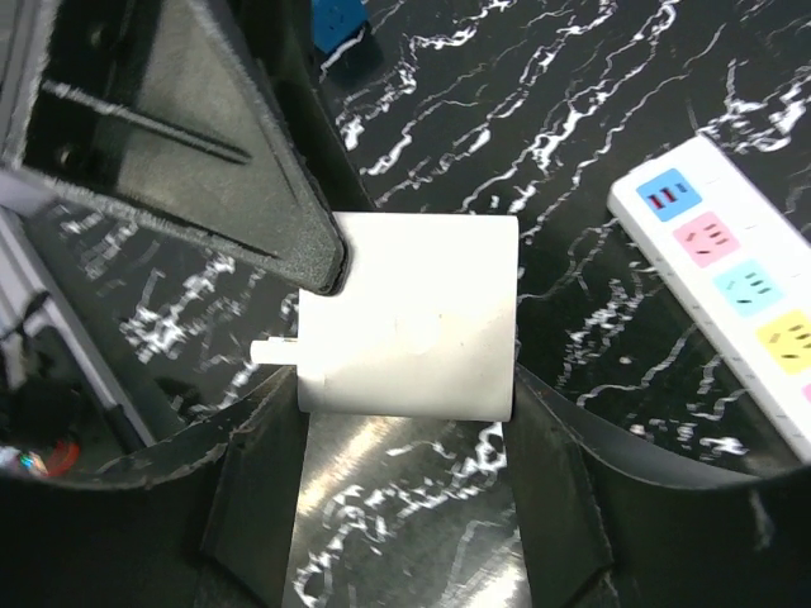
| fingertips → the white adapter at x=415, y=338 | 28 mm |
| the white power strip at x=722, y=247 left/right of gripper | right |
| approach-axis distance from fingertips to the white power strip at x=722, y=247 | 166 mm |
